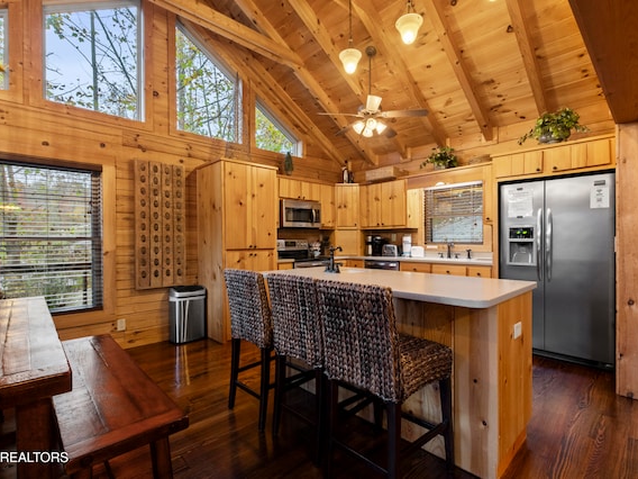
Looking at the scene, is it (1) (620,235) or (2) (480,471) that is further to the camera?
(1) (620,235)

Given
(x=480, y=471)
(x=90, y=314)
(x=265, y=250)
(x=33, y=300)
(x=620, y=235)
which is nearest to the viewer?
(x=480, y=471)

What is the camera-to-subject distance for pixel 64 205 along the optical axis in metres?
3.55

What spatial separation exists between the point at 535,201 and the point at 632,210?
3.00 feet

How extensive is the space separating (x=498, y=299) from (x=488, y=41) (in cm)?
339

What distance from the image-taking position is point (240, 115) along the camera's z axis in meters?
4.87

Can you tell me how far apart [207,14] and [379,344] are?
13.3 ft

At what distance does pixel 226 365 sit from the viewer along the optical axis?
3.21 metres

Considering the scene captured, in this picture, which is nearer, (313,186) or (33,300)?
(33,300)

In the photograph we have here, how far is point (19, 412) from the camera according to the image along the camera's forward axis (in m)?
0.89

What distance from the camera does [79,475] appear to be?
1085mm

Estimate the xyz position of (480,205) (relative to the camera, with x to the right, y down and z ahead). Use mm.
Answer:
(2224, -470, 4466)

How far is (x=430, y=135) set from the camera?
4.92 metres

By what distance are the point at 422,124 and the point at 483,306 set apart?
157 inches

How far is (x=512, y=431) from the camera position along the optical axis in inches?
69.0

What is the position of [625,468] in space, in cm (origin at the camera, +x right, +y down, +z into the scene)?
(163, 122, 170)

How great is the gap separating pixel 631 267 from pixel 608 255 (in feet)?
1.68

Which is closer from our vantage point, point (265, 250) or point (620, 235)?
point (620, 235)

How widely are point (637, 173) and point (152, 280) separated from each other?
4735mm

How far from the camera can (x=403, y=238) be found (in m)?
5.28

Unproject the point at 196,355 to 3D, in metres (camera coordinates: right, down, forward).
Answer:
(-1.29, 1.23, 3.50)

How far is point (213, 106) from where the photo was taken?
4649mm

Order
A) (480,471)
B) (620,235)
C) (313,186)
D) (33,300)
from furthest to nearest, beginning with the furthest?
(313,186)
(620,235)
(33,300)
(480,471)
